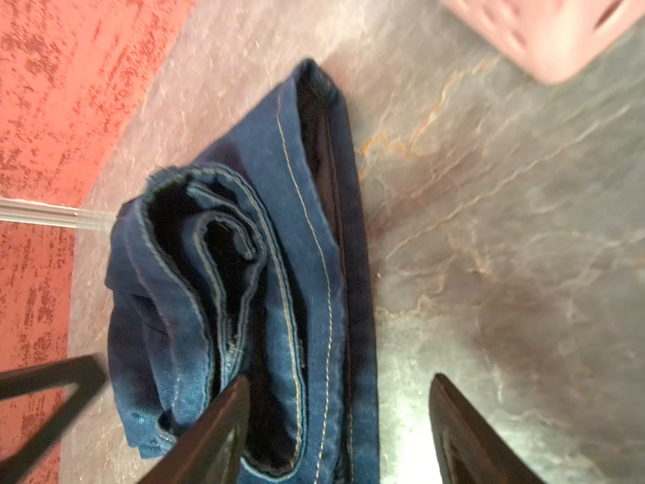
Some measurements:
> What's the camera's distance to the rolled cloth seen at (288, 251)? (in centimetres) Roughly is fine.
15 cm
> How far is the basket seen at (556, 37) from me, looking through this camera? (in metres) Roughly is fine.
0.07 m
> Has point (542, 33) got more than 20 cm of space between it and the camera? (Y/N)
N
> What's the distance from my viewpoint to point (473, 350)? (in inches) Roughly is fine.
4 in
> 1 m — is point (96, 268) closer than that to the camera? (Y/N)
Y
